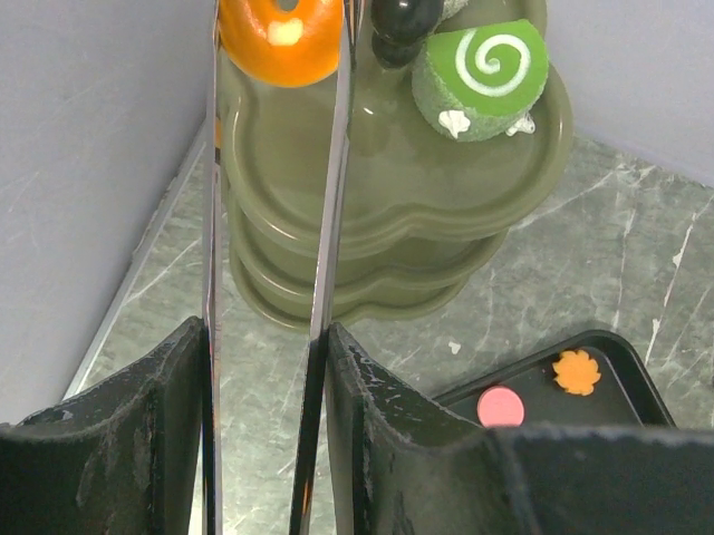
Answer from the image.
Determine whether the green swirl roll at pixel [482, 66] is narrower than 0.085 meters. yes
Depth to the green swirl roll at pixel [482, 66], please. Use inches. 8.8
